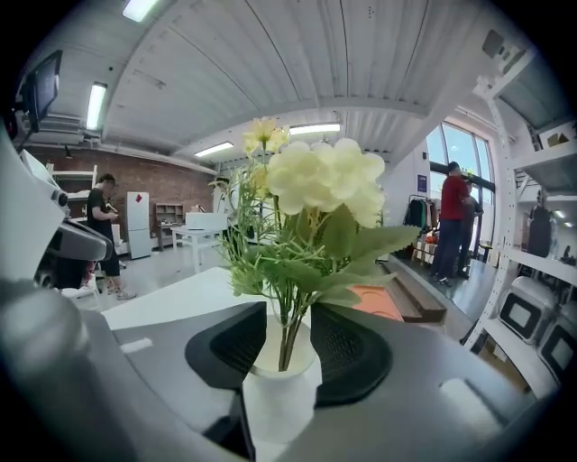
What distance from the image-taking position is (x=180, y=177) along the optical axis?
3.38 m

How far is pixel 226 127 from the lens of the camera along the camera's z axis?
2.02 metres

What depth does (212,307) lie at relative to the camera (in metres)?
0.37

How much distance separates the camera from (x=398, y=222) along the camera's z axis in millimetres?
2807

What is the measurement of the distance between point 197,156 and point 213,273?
4.53 meters

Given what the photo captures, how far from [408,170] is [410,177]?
0.568 ft

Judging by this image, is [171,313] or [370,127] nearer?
[171,313]

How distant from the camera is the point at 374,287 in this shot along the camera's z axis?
1.338ft

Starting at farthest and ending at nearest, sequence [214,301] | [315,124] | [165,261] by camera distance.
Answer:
1. [165,261]
2. [315,124]
3. [214,301]

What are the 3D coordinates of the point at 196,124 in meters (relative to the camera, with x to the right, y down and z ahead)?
(-1.834, -2.213, 1.982)

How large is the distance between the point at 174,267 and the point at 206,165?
3.49 metres

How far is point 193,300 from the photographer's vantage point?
379 mm

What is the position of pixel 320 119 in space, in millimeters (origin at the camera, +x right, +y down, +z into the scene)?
(590, -2113, 2017)

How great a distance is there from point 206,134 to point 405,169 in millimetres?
4755

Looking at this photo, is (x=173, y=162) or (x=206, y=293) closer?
(x=206, y=293)

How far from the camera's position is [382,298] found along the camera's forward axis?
0.35 m

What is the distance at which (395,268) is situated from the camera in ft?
7.16

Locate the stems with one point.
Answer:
(284,329)
